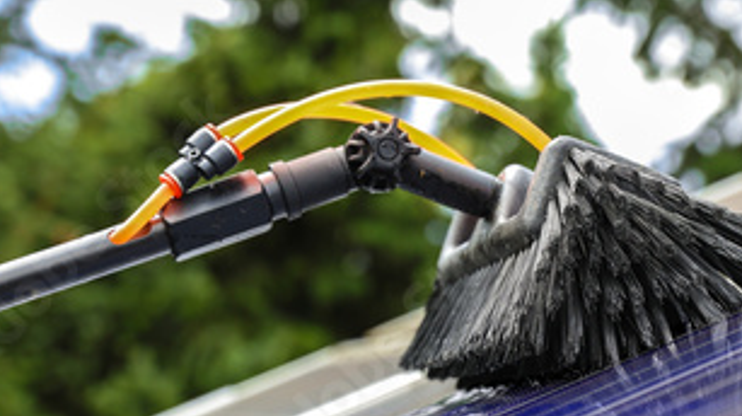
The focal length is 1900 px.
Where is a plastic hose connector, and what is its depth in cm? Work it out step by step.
Position in the image: (199, 160)
Endpoints: (165, 185), (228, 139)
Size in pixels = √((228 − 165)² + (185 − 139)²) = 78 px
Physical size ≈ 4.3 cm
Depth = focal length × physical size ÷ size in pixels = 1900 × 4.3 ÷ 78 = 104.7 cm
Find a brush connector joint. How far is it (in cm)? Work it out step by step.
Position in the image: (378, 156)
Endpoints: (363, 189), (395, 119)
Size in pixels = √((395 − 363)² + (189 − 119)²) = 77 px
Physical size ≈ 4.4 cm
Depth = focal length × physical size ÷ size in pixels = 1900 × 4.4 ÷ 77 = 108.6 cm
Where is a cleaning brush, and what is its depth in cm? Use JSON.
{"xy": [581, 269], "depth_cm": 101.3}
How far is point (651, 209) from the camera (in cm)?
102.6
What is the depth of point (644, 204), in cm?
102.7
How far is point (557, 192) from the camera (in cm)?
103.8
